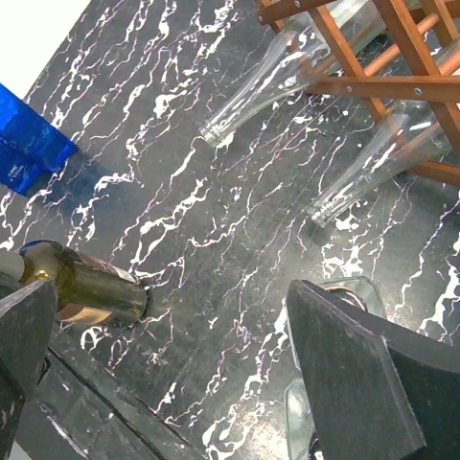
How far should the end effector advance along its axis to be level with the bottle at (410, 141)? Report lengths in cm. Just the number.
24.2

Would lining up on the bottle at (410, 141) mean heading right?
Yep.

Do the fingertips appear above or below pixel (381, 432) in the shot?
Above.

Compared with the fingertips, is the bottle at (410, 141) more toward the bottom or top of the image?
Top.

